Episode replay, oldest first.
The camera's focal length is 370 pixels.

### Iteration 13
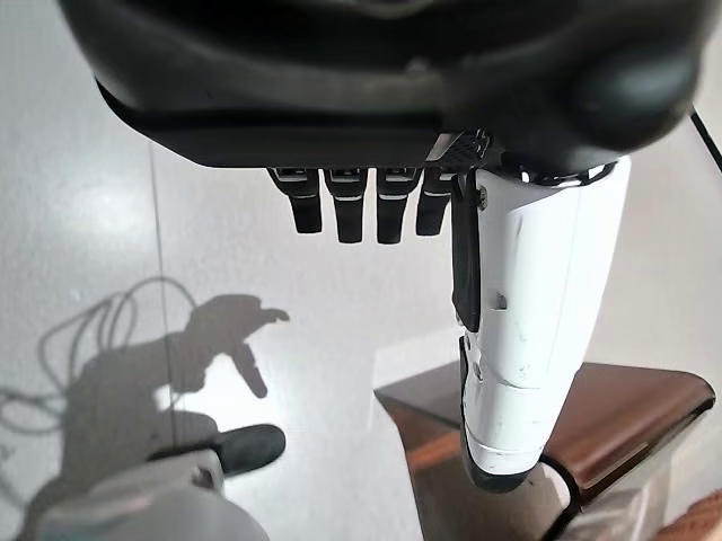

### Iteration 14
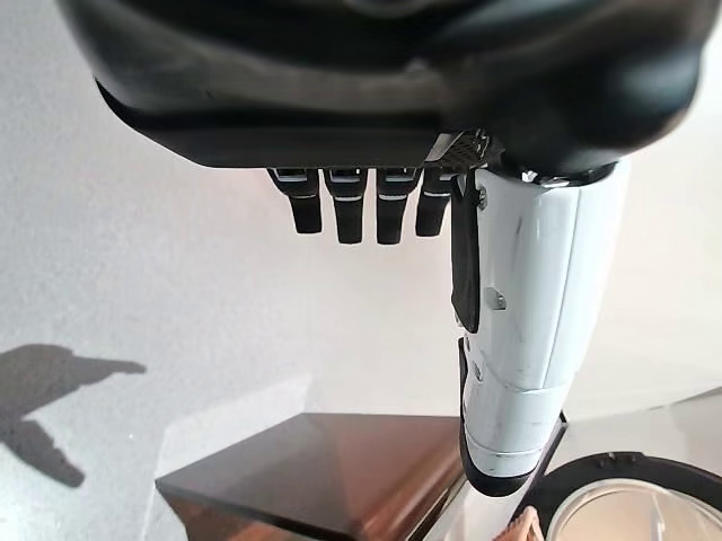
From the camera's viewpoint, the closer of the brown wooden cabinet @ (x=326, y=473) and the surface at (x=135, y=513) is the brown wooden cabinet @ (x=326, y=473).
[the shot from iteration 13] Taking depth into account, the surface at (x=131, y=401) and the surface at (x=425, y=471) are 0.475 m apart.
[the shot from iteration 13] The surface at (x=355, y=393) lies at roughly 0.610 m from the camera.
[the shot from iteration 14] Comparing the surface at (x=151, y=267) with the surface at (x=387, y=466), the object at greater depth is the surface at (x=151, y=267).
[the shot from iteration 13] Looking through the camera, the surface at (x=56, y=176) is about 0.549 m away.
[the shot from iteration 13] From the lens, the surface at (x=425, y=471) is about 0.630 m away.
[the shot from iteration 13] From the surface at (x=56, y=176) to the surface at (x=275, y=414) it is 0.491 m.
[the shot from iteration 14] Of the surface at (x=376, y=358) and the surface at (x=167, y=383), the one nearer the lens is the surface at (x=167, y=383).
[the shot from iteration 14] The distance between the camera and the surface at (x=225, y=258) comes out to 0.637 m.
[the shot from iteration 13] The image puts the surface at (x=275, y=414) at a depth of 0.563 m.
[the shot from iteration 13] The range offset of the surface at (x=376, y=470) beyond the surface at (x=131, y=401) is 0.092 m.
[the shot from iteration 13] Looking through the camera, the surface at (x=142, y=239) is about 0.568 m away.
